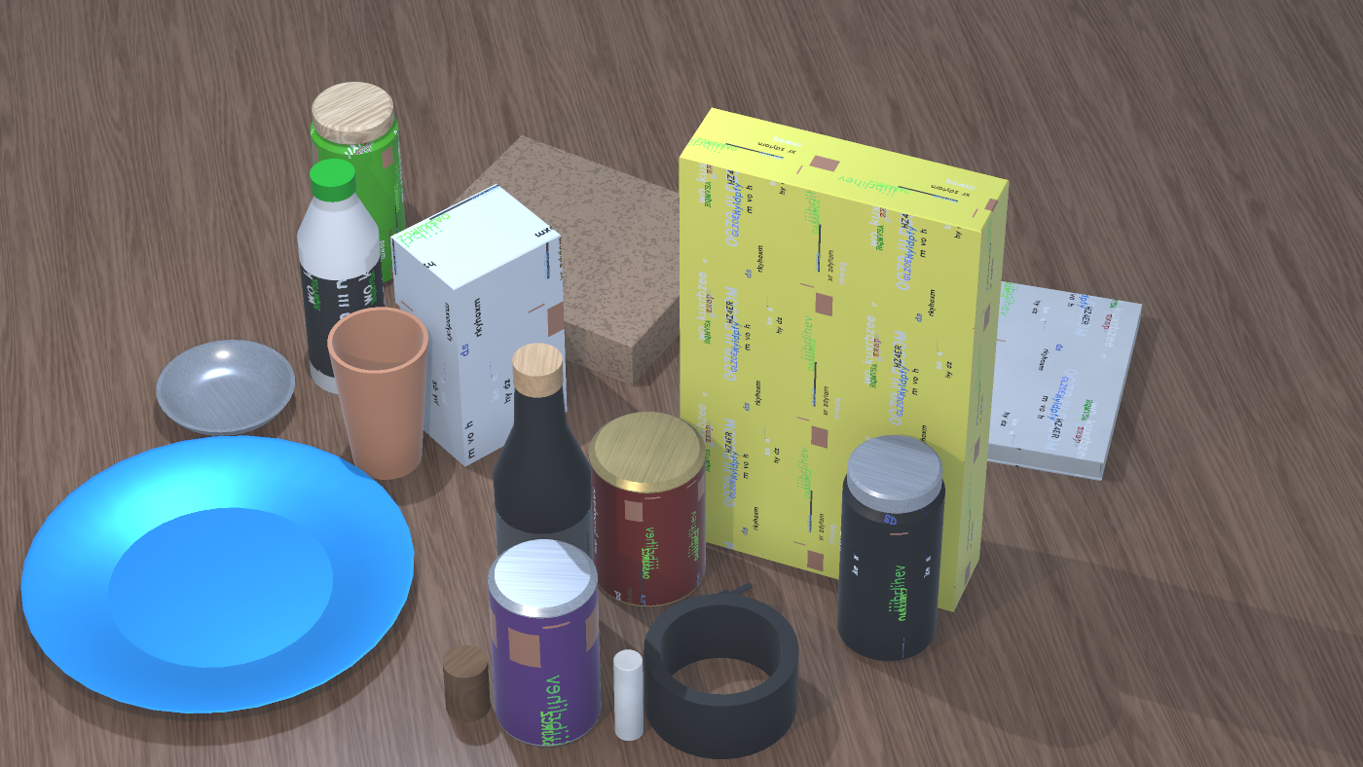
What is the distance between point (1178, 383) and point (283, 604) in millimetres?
637

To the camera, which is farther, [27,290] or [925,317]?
[27,290]

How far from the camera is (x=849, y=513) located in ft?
6.84

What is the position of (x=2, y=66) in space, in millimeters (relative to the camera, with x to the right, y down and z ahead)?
(-524, -245, 2626)

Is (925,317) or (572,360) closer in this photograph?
(925,317)

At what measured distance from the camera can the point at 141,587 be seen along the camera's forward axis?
7.220 ft

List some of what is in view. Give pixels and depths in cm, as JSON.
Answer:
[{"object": "box", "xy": [479, 311], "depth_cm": 221.3}, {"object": "can", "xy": [648, 508], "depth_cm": 212.8}]

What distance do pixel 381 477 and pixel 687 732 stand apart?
1.051ft

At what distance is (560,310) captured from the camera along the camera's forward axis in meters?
2.27

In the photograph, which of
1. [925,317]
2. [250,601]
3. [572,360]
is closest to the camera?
[925,317]

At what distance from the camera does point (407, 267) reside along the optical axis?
2.22 metres

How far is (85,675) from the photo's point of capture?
83.61 inches

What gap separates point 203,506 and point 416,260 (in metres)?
0.22

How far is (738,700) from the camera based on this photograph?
2.07 m

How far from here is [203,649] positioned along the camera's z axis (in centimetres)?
215.9

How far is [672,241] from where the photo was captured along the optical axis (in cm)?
240.8

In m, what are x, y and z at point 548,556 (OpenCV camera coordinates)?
(-0.080, 0.104, 2.054)

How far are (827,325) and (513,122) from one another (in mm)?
571
